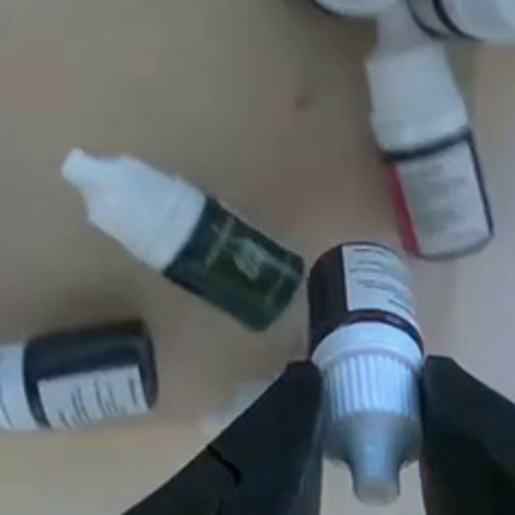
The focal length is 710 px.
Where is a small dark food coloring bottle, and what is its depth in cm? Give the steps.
Pixel: (73, 378)
Endpoints: (24, 344), (38, 428)
Size in the image = sqrt((38 - 24)^2 + (428 - 344)^2) = 85 px
Physical size ≈ 1.7 cm
Depth = focal length * physical size / size in the image = 710 * 1.7 / 85 = 14.2 cm
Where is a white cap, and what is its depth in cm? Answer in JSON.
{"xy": [147, 204], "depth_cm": 13.0}
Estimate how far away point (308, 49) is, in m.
0.140
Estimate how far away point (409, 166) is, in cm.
13.1
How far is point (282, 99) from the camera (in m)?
0.143
